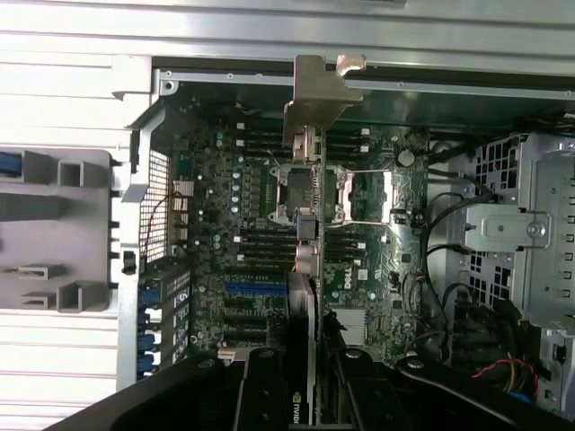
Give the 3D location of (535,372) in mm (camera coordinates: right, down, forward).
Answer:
(244, 150, 343)

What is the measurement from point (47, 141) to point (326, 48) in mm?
381

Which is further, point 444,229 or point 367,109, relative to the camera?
point 444,229

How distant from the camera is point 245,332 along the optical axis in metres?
0.44

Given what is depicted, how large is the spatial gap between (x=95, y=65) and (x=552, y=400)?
63.2 centimetres

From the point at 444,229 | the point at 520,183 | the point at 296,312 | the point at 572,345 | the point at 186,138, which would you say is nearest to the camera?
the point at 296,312

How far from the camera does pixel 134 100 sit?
0.936 feet

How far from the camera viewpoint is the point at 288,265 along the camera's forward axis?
43.3cm

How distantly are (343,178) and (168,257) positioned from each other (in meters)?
0.22

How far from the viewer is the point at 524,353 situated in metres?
0.35

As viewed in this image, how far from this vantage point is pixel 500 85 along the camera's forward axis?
0.933 feet

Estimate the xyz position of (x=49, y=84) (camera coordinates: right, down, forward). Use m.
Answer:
(-0.306, -0.175, 0.452)

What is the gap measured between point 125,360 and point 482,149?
0.44m

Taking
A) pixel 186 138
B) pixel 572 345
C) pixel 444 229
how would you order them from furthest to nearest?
pixel 444 229 > pixel 186 138 > pixel 572 345

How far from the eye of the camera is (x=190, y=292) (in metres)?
0.43

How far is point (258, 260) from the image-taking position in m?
0.43

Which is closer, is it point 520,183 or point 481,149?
point 520,183

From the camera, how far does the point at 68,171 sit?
1.359 ft

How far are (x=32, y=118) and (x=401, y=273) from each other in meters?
0.51

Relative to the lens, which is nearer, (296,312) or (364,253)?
(296,312)

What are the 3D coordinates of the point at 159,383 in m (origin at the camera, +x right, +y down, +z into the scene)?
(-0.032, 0.041, 0.088)

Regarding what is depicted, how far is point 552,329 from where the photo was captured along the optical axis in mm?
327

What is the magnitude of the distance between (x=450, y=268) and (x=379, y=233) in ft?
0.35
